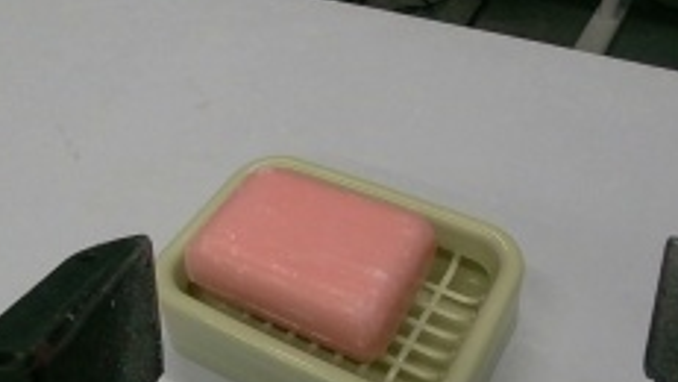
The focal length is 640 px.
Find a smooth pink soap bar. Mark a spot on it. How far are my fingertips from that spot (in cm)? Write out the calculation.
Where the fingertips would meet: at (401, 286), depth ≈ 11.2 cm
Smooth pink soap bar: at (306, 254), depth ≈ 21.5 cm
Forward = object depth - fingertip depth = 21.5 - 11.2 = 10.3 cm
Right of the fingertips ≈ -2.4 cm
Down from the fingertips ≈ -0.5 cm
Total distance = √(forward² + right² + down²) = √(10.3² + (-2.4)² + (-0.5)²) = 10.6 cm
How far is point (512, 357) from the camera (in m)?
0.23
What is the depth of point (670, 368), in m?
0.10
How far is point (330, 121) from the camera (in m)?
0.33
